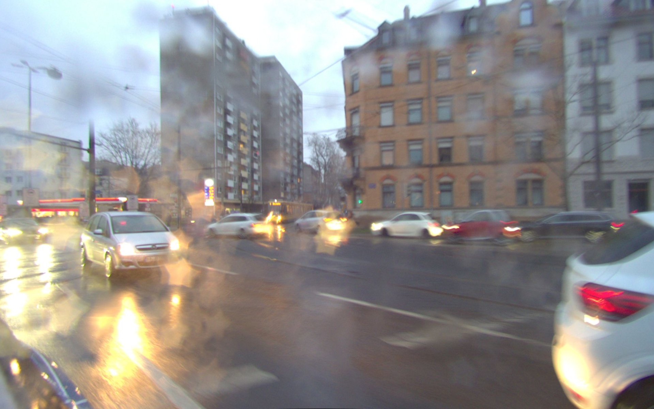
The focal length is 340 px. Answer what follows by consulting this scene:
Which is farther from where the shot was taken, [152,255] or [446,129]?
[446,129]

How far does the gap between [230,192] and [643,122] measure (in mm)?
68008

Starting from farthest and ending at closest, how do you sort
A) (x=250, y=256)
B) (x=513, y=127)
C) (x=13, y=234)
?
(x=513, y=127)
(x=13, y=234)
(x=250, y=256)

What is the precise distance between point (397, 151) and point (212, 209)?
1980 inches

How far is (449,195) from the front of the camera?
28.1 meters

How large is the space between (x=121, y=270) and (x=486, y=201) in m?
26.0

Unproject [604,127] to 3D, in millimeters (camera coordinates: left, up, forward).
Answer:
(-20779, 5375, 24953)

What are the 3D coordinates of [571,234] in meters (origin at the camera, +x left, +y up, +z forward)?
(-1.55, -0.19, 2.11)

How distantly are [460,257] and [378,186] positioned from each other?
1908cm

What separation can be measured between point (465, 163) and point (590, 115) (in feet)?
30.2

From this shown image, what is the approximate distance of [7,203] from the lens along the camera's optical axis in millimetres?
34172

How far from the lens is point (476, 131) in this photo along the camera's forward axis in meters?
27.3

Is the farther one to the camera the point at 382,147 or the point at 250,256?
the point at 382,147

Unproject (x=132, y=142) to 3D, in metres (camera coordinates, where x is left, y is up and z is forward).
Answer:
(29.30, 9.16, 52.61)

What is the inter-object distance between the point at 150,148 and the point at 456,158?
45.5 meters

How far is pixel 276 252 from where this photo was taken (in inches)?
540

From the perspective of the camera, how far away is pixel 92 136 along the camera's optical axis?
2369 centimetres

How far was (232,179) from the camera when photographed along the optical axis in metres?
77.9

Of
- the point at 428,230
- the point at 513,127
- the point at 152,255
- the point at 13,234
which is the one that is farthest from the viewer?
the point at 513,127

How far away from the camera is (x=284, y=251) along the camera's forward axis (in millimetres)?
13904

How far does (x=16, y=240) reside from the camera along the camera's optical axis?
19.7 meters

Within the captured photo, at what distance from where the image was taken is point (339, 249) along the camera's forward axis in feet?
45.5
